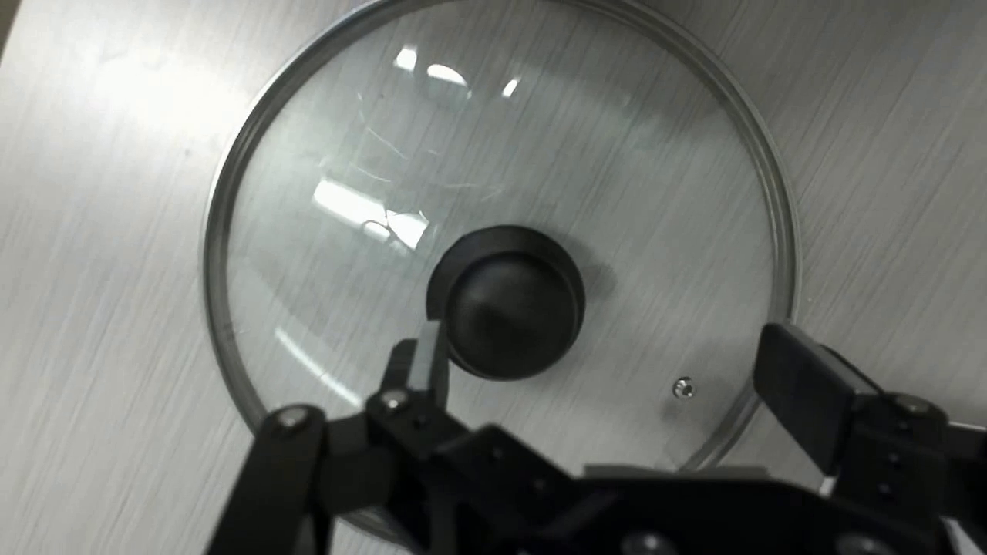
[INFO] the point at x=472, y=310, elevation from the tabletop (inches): 1.5
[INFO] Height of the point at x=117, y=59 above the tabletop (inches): 0.0
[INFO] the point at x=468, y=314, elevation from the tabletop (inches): 1.5
